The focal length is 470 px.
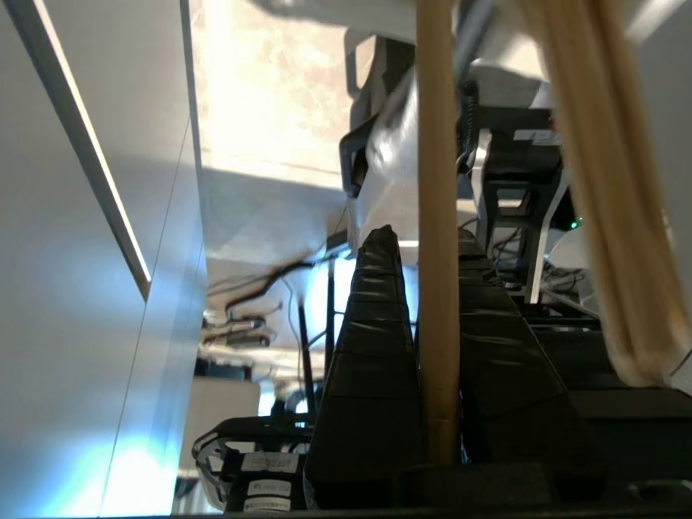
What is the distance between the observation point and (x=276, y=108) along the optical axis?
0.955 meters

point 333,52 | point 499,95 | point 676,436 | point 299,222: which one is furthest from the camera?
point 299,222

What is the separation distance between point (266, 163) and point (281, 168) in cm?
3.7

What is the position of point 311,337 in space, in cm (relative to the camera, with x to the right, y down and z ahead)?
(-15.7, 35.8, 215.5)

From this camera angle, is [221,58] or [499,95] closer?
[499,95]

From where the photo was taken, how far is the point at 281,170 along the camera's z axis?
3.730 ft

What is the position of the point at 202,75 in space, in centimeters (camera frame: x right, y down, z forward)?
(-26.6, -34.2, 89.0)

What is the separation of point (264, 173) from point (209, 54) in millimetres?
344

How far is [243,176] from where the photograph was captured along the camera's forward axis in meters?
1.169

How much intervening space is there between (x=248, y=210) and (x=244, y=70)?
0.489 meters

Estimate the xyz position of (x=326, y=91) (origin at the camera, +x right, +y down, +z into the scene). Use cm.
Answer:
(-3.6, -32.2, 90.2)

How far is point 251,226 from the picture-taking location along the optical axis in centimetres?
138.4

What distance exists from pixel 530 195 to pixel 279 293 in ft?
3.873

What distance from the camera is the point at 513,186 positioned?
0.767 meters

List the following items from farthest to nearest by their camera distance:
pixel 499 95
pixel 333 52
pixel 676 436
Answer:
pixel 333 52, pixel 499 95, pixel 676 436

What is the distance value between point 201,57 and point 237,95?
3.86 inches

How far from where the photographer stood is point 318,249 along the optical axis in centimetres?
148.5

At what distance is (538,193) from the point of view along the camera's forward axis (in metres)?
0.768

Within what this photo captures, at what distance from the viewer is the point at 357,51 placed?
814 mm

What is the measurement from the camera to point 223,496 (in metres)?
0.451

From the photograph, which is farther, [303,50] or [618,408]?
[303,50]

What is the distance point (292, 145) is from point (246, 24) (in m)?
0.297
